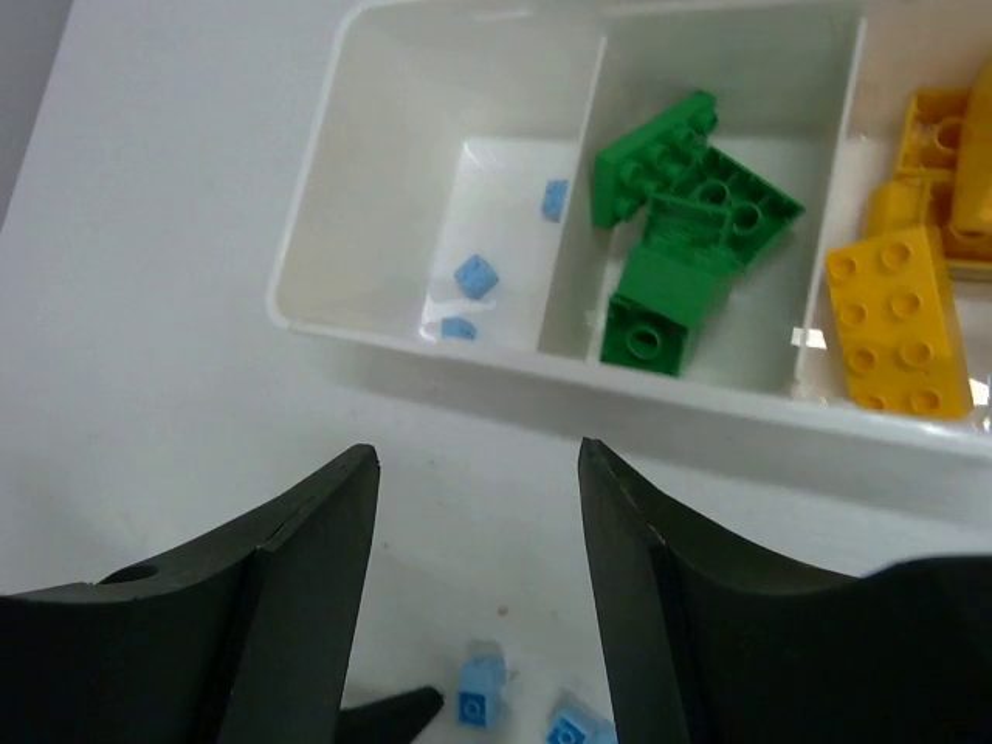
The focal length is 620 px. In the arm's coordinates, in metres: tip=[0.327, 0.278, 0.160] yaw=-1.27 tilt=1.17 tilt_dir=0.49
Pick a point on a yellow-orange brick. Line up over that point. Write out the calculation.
Yellow-orange brick: pixel (890, 282)
Spot straight below the gripper: (617, 490)
Error right in the image: about 0.106 m
Error up in the image: about 0.059 m
Image right, in the arm's axes = (cos(yaw), sin(yaw)) = (cos(-1.27), sin(-1.27)) = (0.296, -0.955)
Image up, in the arm's axes = (-sin(yaw), cos(yaw)) = (0.955, 0.296)
Move = error right * image right + error up * image up = 0.106 * (0.296, -0.955) + 0.059 * (0.955, 0.296) = (0.088, -0.084) m
Target = tip + move = (0.327, 0.278) + (0.088, -0.084) = (0.415, 0.194) m
Length of the move = sqrt(0.088^2 + (-0.084)^2) = 0.122 m
Lined up already (within 0.02 m)? 0.122 >= 0.02, so no
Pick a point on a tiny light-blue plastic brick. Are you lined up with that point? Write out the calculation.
Tiny light-blue plastic brick: pixel (476, 278)
Spot straight below the gripper: (617, 490)
Error right in the image: about -0.060 m
Error up in the image: about 0.104 m
Image right, in the arm's axes = (cos(yaw), sin(yaw)) = (cos(-1.27), sin(-1.27)) = (0.296, -0.955)
Image up, in the arm's axes = (-sin(yaw), cos(yaw)) = (0.955, 0.296)
Move = error right * image right + error up * image up = -0.060 * (0.296, -0.955) + 0.104 * (0.955, 0.296) = (0.082, 0.088) m
Target = tip + move = (0.327, 0.278) + (0.082, 0.088) = (0.409, 0.366) m
Length of the move = sqrt(0.082^2 + 0.088^2) = 0.120 m
Lined up (within 0.02 m)? 0.120 >= 0.02, so no
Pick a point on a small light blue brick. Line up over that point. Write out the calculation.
Small light blue brick: pixel (552, 189)
Spot straight below the gripper: (617, 490)
Error right in the image: about -0.017 m
Error up in the image: about 0.138 m
Image right, in the arm's axes = (cos(yaw), sin(yaw)) = (cos(-1.27), sin(-1.27)) = (0.296, -0.955)
Image up, in the arm's axes = (-sin(yaw), cos(yaw)) = (0.955, 0.296)
Move = error right * image right + error up * image up = -0.017 * (0.296, -0.955) + 0.138 * (0.955, 0.296) = (0.127, 0.057) m
Target = tip + move = (0.327, 0.278) + (0.127, 0.057) = (0.454, 0.335) m
Length of the move = sqrt(0.127^2 + 0.057^2) = 0.139 m
Lined up already (within 0.02 m)? 0.139 >= 0.02, so no
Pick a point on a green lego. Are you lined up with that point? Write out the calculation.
Green lego: pixel (648, 158)
Spot straight below the gripper: (617, 490)
Error right in the image: about 0.034 m
Error up in the image: about 0.117 m
Image right, in the arm's axes = (cos(yaw), sin(yaw)) = (cos(-1.27), sin(-1.27)) = (0.296, -0.955)
Image up, in the arm's axes = (-sin(yaw), cos(yaw)) = (0.955, 0.296)
Move = error right * image right + error up * image up = 0.034 * (0.296, -0.955) + 0.117 * (0.955, 0.296) = (0.122, 0.002) m
Target = tip + move = (0.327, 0.278) + (0.122, 0.002) = (0.449, 0.280) m
Length of the move = sqrt(0.122^2 + 0.002^2) = 0.122 m
Lined up (within 0.02 m)? 0.122 >= 0.02, so no
